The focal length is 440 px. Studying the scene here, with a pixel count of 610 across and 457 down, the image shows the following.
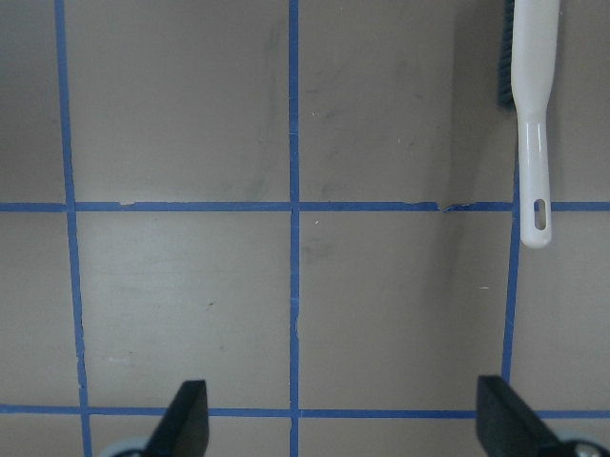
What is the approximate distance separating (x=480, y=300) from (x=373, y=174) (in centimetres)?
18.3

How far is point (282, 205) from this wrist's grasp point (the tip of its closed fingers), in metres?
0.329

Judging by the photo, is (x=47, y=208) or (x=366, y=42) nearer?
(x=366, y=42)

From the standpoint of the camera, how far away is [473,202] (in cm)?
47.1

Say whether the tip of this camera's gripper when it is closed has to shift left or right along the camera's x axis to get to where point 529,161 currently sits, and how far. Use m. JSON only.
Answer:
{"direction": "right", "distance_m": 0.189}

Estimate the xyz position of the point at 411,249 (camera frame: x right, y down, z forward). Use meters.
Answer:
(0.114, 0.022, 0.480)

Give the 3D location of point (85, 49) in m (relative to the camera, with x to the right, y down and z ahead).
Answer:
(-0.229, -0.187, 0.457)

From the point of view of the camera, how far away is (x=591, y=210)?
1.541 ft

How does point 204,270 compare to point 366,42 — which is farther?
point 204,270

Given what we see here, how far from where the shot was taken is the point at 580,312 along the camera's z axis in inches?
19.12

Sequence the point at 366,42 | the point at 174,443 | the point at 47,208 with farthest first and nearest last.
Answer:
the point at 47,208
the point at 366,42
the point at 174,443

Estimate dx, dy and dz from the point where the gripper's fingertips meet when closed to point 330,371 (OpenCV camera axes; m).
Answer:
(0.015, 0.103, 0.341)

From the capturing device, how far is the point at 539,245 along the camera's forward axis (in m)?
0.386

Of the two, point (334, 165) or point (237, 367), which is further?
point (237, 367)

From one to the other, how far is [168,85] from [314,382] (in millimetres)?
361

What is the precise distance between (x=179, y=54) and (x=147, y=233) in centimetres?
19.2

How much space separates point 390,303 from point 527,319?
0.501 feet

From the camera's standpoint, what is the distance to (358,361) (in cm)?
49.9

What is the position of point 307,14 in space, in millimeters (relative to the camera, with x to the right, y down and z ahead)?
(1, -218, 448)

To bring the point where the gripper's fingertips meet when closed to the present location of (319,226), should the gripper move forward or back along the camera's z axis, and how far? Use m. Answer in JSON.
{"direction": "forward", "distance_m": 0.318}

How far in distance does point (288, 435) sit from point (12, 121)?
46.1 centimetres

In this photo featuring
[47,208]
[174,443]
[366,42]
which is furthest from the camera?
[47,208]

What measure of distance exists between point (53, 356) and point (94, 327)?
6.1cm

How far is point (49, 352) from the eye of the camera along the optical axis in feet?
1.659

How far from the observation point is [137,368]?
50.6cm

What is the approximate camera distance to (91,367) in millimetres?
507

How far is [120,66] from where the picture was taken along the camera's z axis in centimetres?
45.9
